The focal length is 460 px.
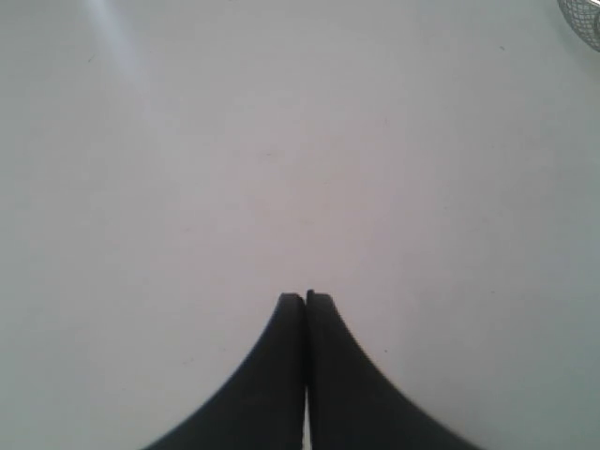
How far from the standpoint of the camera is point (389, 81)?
35.9cm

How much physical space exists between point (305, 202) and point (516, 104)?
16.5 centimetres

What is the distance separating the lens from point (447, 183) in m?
0.28

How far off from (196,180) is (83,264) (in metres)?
0.09

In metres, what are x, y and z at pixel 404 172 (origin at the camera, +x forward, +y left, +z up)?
(0.294, -0.068, 0.021)

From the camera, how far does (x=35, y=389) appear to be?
0.23m

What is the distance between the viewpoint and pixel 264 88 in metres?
0.38

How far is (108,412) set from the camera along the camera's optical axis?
0.717 feet

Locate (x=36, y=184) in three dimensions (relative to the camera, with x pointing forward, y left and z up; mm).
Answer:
(333, 188, 14)

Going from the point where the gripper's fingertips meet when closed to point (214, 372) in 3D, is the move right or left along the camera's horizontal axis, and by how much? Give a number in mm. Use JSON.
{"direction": "left", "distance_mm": 42}

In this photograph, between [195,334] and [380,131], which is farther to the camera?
[380,131]

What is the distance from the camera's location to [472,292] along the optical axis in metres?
0.23

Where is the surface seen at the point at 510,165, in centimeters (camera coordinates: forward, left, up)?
(28.6, -13.0, 2.4)

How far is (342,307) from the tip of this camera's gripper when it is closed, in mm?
122

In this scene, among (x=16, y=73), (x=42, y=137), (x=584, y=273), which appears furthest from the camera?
(x=16, y=73)

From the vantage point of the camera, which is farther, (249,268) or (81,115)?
(81,115)

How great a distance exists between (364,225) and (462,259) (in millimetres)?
57

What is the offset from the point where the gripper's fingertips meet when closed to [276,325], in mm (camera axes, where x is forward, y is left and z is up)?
(-23, 6, 6)

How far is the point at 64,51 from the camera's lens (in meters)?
0.46

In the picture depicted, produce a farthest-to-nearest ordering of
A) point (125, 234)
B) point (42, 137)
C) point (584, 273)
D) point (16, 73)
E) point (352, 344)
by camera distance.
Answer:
point (16, 73) → point (42, 137) → point (125, 234) → point (584, 273) → point (352, 344)

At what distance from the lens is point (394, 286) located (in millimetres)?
241

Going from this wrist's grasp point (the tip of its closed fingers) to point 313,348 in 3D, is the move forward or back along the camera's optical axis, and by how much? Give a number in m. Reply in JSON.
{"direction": "back", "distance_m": 0.031}

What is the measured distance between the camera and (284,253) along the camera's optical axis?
0.867ft

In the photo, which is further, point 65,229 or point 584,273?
point 65,229

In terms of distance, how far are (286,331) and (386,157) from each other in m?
0.23

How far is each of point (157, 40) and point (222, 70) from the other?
9.7 cm

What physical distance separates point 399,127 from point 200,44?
22.2 centimetres
